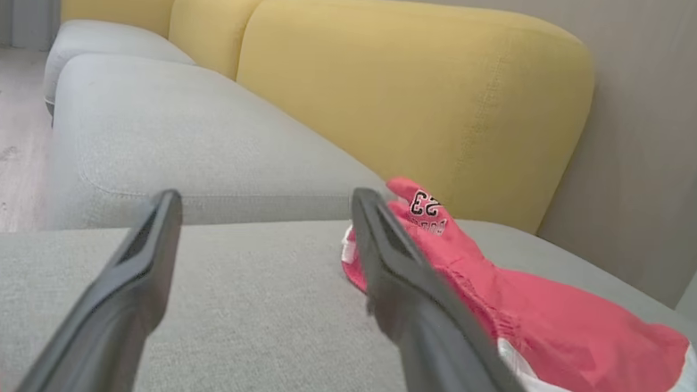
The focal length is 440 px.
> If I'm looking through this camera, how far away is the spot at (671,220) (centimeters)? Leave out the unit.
83.6
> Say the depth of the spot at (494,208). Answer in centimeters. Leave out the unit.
85.8
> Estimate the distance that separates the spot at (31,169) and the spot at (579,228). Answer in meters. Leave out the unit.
1.401
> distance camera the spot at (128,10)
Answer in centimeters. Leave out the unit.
227.4
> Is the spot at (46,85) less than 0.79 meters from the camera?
nope
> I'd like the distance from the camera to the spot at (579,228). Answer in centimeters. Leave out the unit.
94.4
